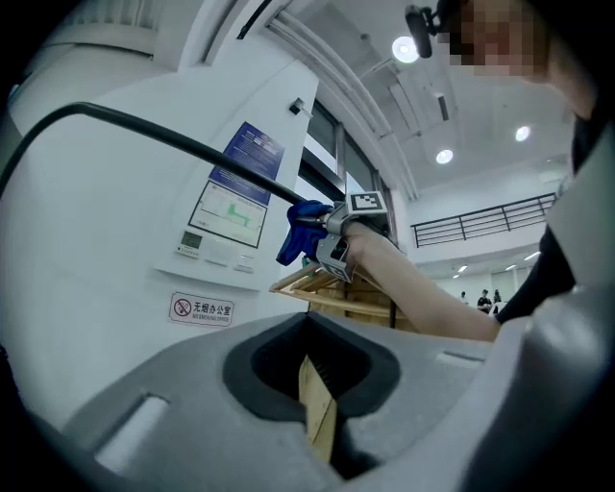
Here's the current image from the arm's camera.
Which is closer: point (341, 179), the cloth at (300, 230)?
The cloth at (300, 230) is nearer.
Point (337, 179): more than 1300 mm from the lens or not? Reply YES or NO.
YES.
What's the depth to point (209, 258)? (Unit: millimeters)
I'd estimate 477 mm.
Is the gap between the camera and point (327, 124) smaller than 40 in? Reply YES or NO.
NO.
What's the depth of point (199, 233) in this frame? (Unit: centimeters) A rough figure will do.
Roughly 47 cm.
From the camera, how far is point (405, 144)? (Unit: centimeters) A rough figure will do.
305 cm.
